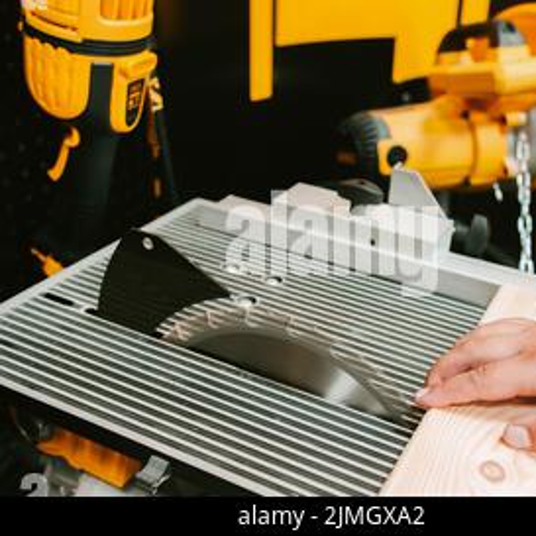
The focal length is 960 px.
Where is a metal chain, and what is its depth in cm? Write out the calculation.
Location: (525, 201)
Edge pixels: (523, 128), (527, 271)
Apparent span = √((527 - 523)² + (271 - 128)²) = 143 px
Actual span ≈ 15.8 cm
Depth = focal length · actual span / apparent span = 960 · 15.8 / 143 = 106.1 cm
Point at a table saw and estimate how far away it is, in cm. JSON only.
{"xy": [248, 305], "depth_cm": 76.7}
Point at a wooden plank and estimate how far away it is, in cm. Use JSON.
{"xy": [515, 472], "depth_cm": 60.6}
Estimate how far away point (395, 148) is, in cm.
102.3
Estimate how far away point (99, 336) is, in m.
0.737
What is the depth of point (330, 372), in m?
0.681
